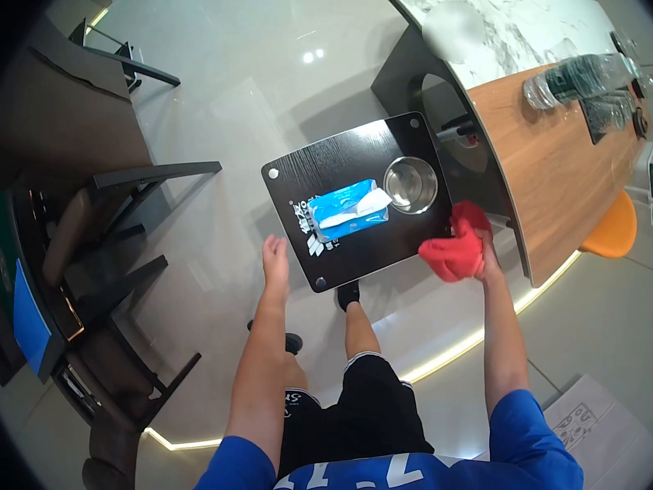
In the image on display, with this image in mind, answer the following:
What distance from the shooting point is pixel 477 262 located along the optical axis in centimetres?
43.1

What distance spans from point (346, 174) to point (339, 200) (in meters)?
0.06

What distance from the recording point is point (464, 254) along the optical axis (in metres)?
0.45

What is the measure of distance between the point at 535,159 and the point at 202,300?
55.72 inches

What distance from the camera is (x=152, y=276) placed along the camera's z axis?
1.14 metres

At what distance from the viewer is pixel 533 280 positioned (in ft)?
1.19

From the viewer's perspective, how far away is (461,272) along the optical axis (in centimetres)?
45.4

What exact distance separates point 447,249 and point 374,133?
0.30 metres

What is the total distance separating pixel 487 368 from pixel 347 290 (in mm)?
740

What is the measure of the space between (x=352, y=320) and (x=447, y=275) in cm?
49.8

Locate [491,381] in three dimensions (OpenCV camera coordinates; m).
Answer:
(0.267, 0.225, 0.299)

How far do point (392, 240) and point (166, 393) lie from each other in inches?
48.93

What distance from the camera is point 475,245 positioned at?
0.45 m

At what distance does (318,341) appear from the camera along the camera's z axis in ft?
3.98

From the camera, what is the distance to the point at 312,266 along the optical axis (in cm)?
58.7

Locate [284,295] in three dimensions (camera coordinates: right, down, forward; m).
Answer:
(-0.080, 0.095, 0.459)

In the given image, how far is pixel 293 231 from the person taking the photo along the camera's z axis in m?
0.56

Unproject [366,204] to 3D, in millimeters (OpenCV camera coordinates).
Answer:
(75, -78, 468)
